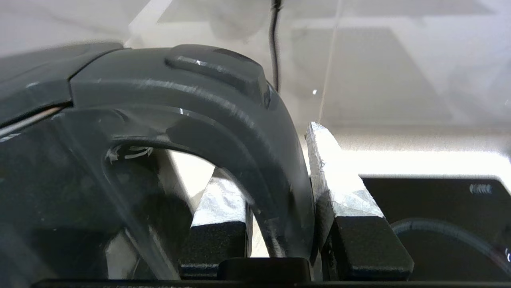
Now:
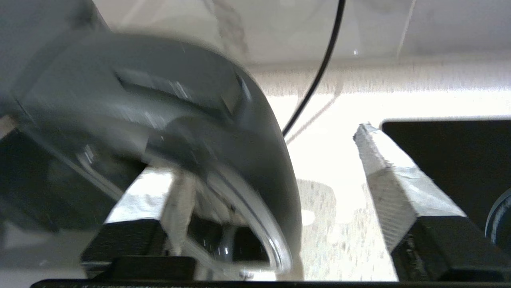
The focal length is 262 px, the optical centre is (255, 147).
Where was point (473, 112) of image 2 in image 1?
[371, 170]
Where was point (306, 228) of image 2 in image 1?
hidden
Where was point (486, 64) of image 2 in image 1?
[378, 135]
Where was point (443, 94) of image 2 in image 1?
[352, 155]
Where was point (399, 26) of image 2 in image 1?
[315, 109]
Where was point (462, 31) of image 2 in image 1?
[357, 114]
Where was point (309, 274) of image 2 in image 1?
out of view
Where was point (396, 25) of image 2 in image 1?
[313, 108]
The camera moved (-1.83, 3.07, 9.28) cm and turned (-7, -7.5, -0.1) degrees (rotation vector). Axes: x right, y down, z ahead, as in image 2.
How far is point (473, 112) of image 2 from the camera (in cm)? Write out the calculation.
Same point in image 1: (371, 170)
Lens distortion: small
Without the rotation = (371, 170) rotated by (7, 7.5, 0.1) degrees = (414, 139)
Shift in x = 414 - 473 = -59 px
Pixels from centre = 414 - 255 = 159 px
Depth = (focal length * move right - pixels from centre * move ahead) / shift = (262 * (-1.83) - 159 * 9.28) / (-59) = (-479.46 - 1475.52) / (-59) = -1954.98 / (-59) = 33.1 cm
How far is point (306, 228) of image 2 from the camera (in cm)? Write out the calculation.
Same point in image 1: hidden, so can't triangulate
Depth by eye: about 27.6 cm
